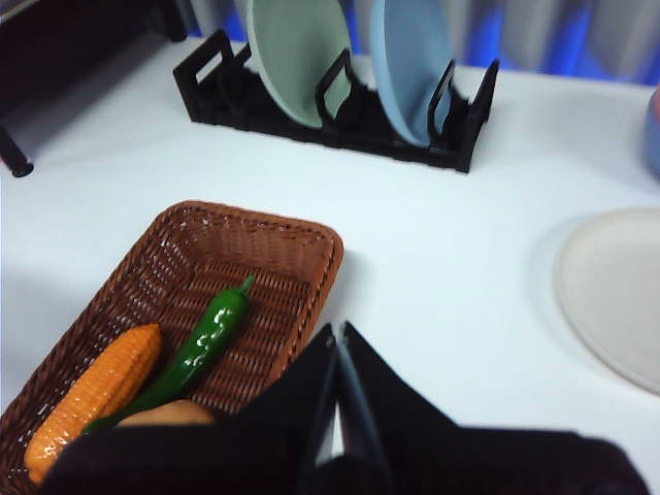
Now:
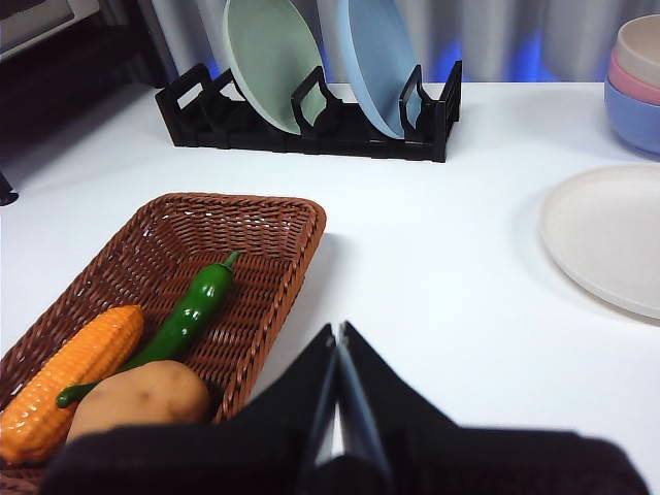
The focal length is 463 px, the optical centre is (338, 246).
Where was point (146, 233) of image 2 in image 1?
[164, 242]
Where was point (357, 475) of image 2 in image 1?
on the gripper
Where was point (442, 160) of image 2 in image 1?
[467, 170]
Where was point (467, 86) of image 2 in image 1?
[503, 75]
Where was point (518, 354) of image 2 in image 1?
[517, 409]
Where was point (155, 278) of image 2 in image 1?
[171, 289]
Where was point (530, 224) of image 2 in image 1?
[547, 260]
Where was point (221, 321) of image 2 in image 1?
[238, 345]
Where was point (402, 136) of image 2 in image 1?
[427, 142]
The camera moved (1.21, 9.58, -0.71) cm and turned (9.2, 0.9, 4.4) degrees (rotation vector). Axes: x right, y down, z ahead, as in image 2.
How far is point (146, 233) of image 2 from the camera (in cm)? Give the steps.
Match in image 1: (164, 242)
Lens distortion: small
With the camera's turn undone = (164, 242) rotated by (-9.2, -0.9, -4.4) degrees = (156, 331)
Disparity in y = 331 − 233 = 98 px
Pixels from centre = 331 − 246 = 85 px
Depth = (focal length × move down − pixels from centre × move ahead) ÷ disparity = (463 × 9.58 − 85 × (-0.71)) ÷ 98 = (4435.54 − (-60.35)) ÷ 98 = 4495.89 ÷ 98 = 45.9 cm
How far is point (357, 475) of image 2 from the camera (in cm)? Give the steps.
Match in image 1: it moves with the camera, so can't triangulate
Depth ≈ 9.8 cm
